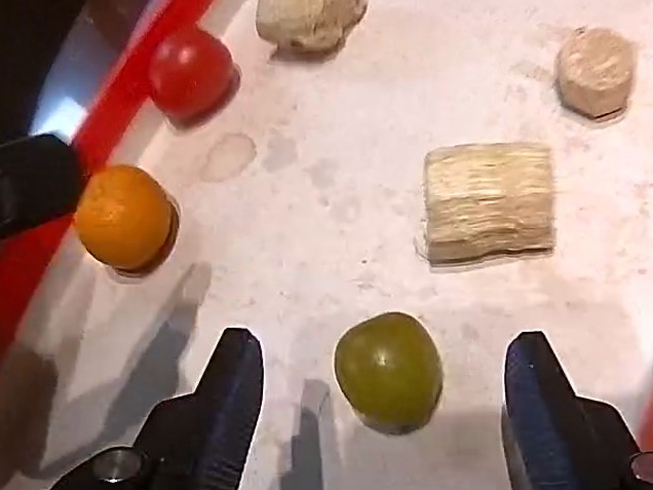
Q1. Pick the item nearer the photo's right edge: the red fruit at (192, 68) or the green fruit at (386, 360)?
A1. the green fruit

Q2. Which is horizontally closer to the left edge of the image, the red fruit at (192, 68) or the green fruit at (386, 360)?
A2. the red fruit

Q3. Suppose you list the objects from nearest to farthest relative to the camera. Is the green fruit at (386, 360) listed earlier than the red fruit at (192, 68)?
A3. yes

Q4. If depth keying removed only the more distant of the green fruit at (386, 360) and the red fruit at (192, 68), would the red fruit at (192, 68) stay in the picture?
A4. no

